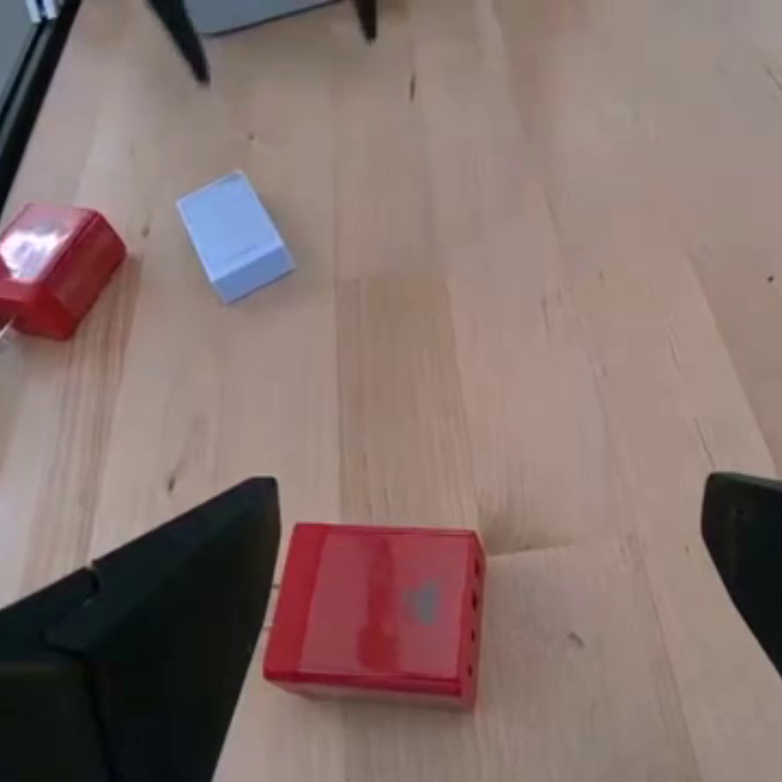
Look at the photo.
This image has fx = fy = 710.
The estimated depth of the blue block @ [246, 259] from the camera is 30 centimeters.
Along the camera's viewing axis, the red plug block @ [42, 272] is 30 centimeters out.
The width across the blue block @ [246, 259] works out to 3 centimeters.
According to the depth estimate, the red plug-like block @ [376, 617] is 19 centimeters from the camera.
